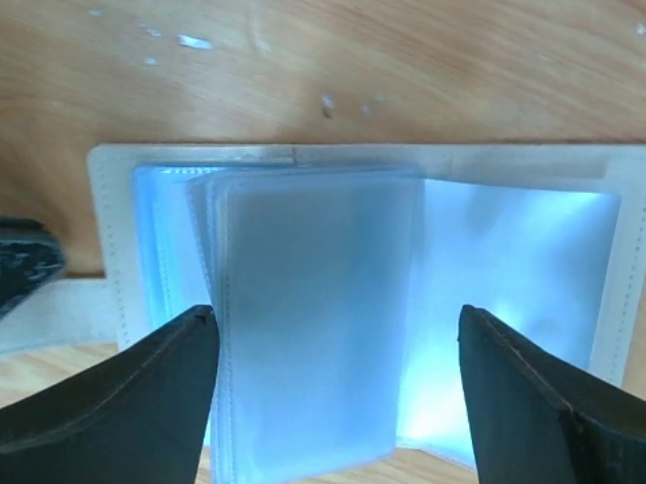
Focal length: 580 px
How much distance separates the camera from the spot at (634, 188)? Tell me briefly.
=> The depth is 0.160 meters.
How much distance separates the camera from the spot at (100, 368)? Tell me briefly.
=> The depth is 0.102 meters.
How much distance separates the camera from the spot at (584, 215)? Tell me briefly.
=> The depth is 0.164 meters.
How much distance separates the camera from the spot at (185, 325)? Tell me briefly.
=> The depth is 0.127 meters.
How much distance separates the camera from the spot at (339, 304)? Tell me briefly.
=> The depth is 0.162 meters.
